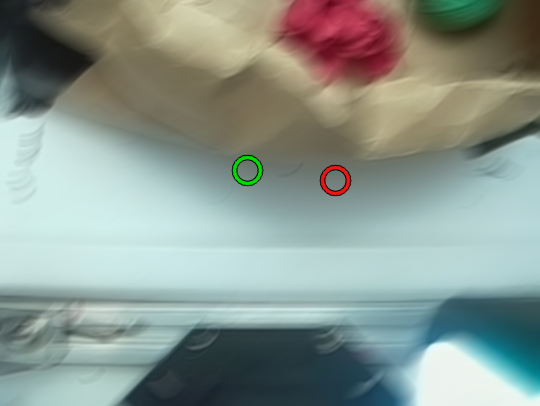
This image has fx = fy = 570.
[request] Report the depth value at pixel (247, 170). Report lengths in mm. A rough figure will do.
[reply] Roughly 256 mm.
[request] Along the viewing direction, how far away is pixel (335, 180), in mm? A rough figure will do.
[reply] Roughly 262 mm.
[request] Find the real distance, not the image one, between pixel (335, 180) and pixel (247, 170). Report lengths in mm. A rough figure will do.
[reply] Roughly 40 mm.
